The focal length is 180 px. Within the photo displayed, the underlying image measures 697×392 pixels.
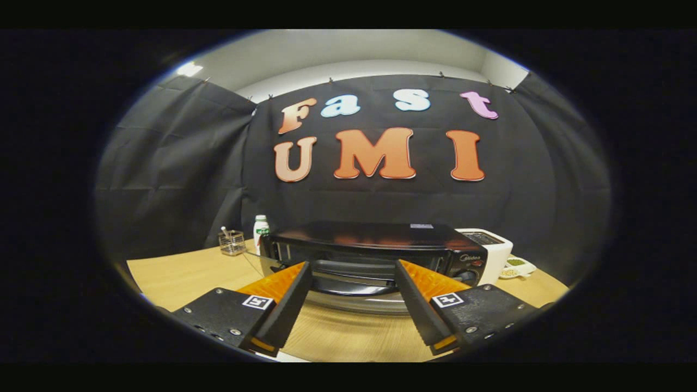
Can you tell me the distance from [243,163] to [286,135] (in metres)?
0.425

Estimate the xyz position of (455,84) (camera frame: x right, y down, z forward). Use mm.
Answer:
(599, -774, 662)

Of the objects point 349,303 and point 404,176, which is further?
point 404,176

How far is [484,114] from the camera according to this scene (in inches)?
24.35

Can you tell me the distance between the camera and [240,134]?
1.002 m

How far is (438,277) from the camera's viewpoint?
0.343 feet

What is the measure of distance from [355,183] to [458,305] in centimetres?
77.0

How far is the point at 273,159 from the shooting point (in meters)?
0.971

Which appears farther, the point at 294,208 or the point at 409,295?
the point at 294,208

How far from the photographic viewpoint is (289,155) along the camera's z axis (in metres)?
0.930

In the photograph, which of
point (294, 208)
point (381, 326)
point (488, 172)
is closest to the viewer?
point (381, 326)

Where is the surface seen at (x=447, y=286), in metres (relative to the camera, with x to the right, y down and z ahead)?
(0.062, 0.066, 0.089)

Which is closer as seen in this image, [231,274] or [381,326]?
[381,326]

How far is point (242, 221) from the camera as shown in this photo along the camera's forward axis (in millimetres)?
1049

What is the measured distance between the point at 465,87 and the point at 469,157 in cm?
54.8

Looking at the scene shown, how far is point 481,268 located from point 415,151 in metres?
0.667

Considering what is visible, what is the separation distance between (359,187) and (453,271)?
652 millimetres

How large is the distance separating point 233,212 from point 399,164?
3.524ft

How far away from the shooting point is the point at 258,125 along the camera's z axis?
1.012 metres

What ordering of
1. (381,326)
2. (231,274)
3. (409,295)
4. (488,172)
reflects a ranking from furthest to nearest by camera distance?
1. (488,172)
2. (231,274)
3. (381,326)
4. (409,295)

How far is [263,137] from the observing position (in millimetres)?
992

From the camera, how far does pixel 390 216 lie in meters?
0.768

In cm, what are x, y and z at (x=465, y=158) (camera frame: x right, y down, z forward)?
(51.4, -21.5, 66.7)
